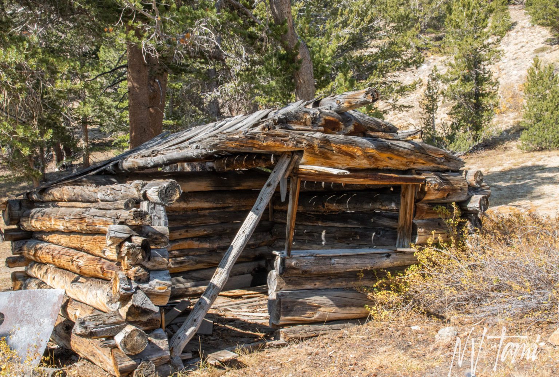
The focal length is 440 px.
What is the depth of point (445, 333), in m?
5.348
